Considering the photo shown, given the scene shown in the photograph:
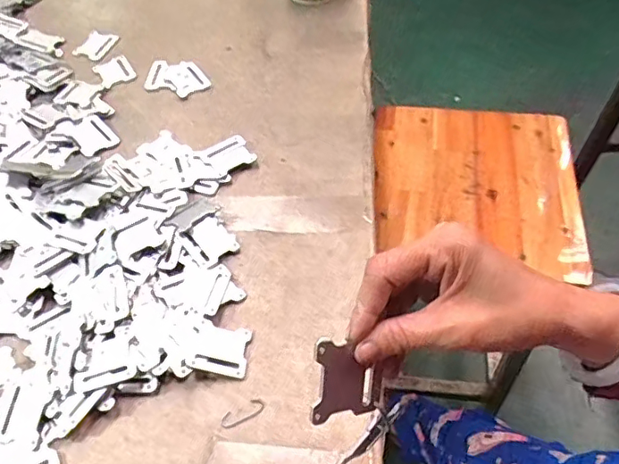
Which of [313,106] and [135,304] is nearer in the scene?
[135,304]

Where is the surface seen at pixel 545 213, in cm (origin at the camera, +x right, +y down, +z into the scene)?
(32.0, -2.5, 73.6)

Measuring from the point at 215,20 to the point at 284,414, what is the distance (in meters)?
0.527

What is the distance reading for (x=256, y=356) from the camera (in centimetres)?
47.4

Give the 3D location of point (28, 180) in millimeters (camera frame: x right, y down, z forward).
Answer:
(-295, -54, 571)

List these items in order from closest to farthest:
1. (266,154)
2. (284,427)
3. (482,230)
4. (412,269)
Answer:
1. (412,269)
2. (284,427)
3. (266,154)
4. (482,230)

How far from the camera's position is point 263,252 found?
20.87 inches

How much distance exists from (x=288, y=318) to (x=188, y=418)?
0.394ft

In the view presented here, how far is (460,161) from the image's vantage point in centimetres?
78.7

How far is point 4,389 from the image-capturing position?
1.494 ft

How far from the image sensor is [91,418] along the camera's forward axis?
445 millimetres

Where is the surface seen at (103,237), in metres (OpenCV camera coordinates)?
(-0.195, 0.005, 0.514)

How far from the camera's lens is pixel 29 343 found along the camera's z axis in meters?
0.481

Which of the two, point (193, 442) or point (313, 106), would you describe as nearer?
point (193, 442)

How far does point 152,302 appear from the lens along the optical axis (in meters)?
0.490

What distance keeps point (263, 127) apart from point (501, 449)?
1.673ft

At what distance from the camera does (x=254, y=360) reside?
0.472 m

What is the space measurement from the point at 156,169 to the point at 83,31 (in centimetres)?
28.9

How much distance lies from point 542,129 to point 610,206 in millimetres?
723

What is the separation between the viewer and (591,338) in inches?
11.37

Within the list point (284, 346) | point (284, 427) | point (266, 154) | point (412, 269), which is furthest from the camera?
point (266, 154)

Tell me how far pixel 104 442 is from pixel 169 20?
542mm
